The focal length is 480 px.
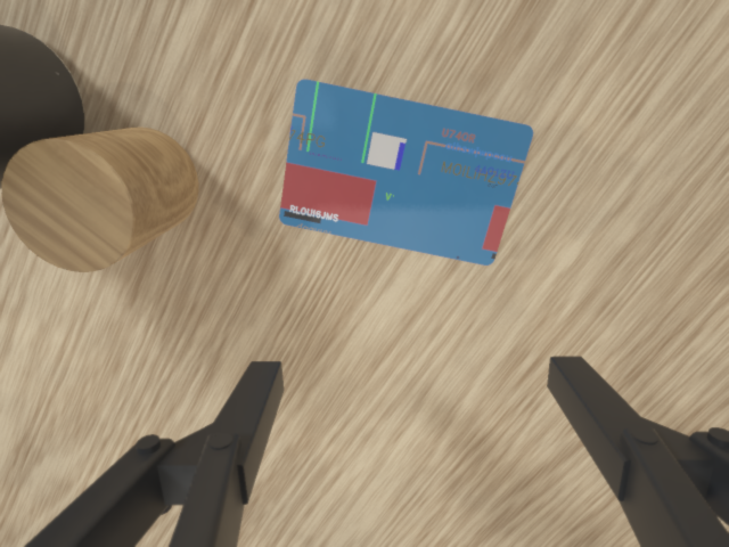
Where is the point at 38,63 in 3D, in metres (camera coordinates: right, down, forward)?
(-0.106, -0.068, 0.156)

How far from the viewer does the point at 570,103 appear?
0.549ft

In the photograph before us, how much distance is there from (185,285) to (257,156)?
0.064 meters

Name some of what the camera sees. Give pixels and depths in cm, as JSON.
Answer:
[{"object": "card", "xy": [401, 172], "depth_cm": 17.8}, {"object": "cylinder", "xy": [97, 195], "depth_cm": 13.8}]

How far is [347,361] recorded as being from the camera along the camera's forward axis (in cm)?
20.9

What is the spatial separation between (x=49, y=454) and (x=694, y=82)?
0.318 m

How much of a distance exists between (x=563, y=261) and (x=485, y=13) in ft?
0.309

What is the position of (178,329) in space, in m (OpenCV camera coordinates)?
(-0.081, 0.025, 0.209)

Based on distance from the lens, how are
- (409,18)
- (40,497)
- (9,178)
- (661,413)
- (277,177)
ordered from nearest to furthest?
(9,178) → (409,18) → (277,177) → (661,413) → (40,497)

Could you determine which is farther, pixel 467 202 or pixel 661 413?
pixel 661 413

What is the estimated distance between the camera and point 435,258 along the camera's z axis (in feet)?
0.624

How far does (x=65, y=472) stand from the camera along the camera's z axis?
0.242 m

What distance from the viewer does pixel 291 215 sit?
18.7 cm

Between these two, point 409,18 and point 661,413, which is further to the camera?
point 661,413

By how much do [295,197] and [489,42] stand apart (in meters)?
0.087

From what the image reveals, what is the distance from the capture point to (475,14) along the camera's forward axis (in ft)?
0.523

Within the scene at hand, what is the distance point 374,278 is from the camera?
0.195 meters

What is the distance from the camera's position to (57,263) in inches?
5.77
